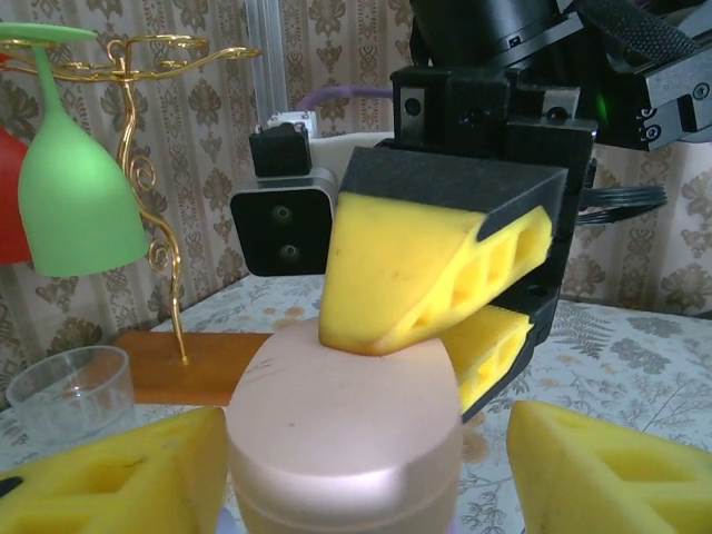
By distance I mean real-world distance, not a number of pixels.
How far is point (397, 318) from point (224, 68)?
73.4 centimetres

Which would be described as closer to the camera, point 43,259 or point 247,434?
point 247,434

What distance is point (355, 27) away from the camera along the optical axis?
0.694 meters

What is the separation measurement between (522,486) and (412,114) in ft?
0.374

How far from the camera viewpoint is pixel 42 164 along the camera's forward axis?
0.306 metres

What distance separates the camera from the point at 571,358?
19.55 inches

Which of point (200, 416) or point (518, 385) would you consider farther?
point (518, 385)

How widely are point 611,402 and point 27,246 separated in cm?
56.4

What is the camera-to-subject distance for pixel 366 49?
69.8 cm

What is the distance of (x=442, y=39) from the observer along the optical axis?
179mm

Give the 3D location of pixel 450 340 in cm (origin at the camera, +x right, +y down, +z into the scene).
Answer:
(2.5, 2.0, 12.1)

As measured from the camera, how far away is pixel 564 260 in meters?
0.136

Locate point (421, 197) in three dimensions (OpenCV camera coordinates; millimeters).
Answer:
(13, -15, 94)

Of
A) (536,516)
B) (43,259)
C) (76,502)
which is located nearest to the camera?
(76,502)

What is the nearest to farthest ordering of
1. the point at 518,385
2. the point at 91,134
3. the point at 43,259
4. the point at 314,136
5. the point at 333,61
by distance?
the point at 314,136 → the point at 43,259 → the point at 518,385 → the point at 91,134 → the point at 333,61

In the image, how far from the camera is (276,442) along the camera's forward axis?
6.4 cm

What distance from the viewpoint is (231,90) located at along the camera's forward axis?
0.719 metres

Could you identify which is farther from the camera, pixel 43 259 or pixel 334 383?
pixel 43 259

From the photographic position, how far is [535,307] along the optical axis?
136 millimetres

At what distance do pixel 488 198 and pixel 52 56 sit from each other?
1.853 ft

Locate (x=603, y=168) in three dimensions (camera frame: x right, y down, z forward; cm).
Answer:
(34.6, -14.1, 61.0)

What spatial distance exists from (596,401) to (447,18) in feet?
1.305

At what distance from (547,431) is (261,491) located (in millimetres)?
50
